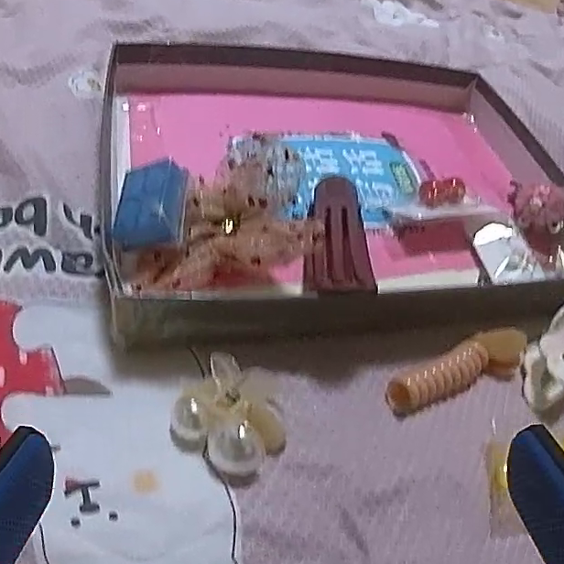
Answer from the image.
Query: If the dark red hair clip slid into the pearl ornament, which way would the pearl ornament get knocked from the camera's view, right or left?
Result: left
Query: If this photo were rotated a quarter turn clockwise, which part would the small blue box at 150,206 end up in, top or bottom?
Result: top
Query: If the pearl ornament were moved halfway toward the dark red hair clip, would it then be left of the dark red hair clip in the camera's view?
Result: yes
Query: Compared with the spot now at the image centre, does the small blue box at 150,206 slip out of the picture earlier or later when the camera turns right?
Result: earlier
